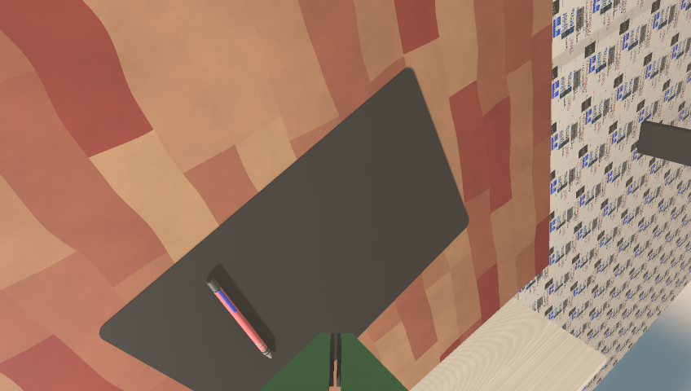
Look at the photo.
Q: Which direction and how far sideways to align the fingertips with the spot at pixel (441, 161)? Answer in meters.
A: Right by 0.121 meters.
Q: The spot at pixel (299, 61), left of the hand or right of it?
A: Left.
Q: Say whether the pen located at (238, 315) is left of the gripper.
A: Yes.
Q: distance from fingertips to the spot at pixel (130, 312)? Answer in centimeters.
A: Approx. 25.6 centimeters.
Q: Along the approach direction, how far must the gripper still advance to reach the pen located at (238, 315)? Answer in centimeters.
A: Approx. 22.4 centimeters.
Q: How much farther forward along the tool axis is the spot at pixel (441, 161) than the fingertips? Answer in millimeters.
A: Approx. 337 millimeters.
